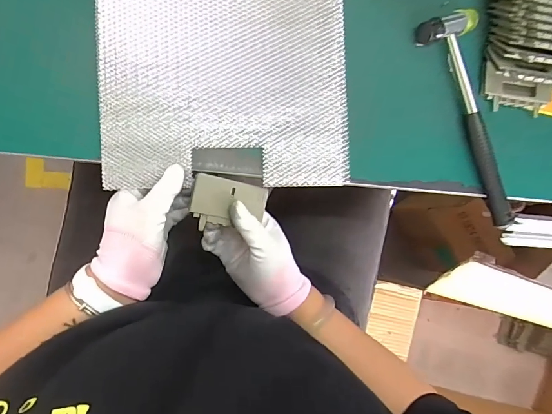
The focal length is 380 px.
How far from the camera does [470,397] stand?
1.118 m

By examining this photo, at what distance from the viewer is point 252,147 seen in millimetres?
388

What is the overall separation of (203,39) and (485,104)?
33.3 cm

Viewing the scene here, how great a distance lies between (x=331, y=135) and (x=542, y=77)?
25.2 cm

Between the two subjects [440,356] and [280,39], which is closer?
[280,39]

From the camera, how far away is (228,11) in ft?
1.250

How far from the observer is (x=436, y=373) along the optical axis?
1.151m

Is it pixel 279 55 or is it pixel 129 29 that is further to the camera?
pixel 279 55

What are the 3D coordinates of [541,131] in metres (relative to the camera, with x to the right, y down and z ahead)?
(0.425, -0.124, 0.672)

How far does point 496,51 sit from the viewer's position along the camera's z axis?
1.467 feet

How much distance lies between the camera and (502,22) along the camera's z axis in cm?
45.1

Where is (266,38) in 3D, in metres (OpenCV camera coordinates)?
(-0.012, -0.175, 0.388)

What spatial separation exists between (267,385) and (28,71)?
38.4 cm

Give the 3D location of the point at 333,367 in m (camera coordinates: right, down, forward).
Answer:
(0.043, 0.126, 0.306)

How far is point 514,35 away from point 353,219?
296 millimetres

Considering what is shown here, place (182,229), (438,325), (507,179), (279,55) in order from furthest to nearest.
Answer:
(438,325) → (507,179) → (182,229) → (279,55)

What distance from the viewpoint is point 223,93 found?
376mm

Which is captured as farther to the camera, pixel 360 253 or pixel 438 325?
pixel 438 325

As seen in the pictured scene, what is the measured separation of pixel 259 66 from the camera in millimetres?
384

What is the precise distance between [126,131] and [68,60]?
127mm

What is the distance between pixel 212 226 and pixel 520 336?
110.9 centimetres

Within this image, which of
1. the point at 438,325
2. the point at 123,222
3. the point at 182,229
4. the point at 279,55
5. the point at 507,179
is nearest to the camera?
the point at 123,222

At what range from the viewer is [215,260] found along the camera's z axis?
0.455m
